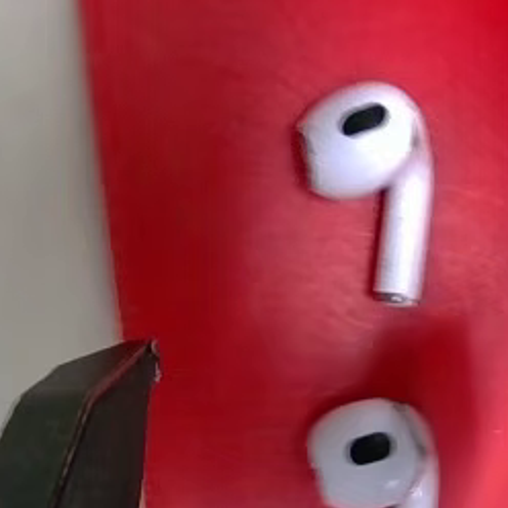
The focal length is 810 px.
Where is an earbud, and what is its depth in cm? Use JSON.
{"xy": [369, 447], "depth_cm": 12.1}
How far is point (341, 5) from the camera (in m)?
0.127
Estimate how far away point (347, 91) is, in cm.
12.3
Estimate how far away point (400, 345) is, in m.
0.126
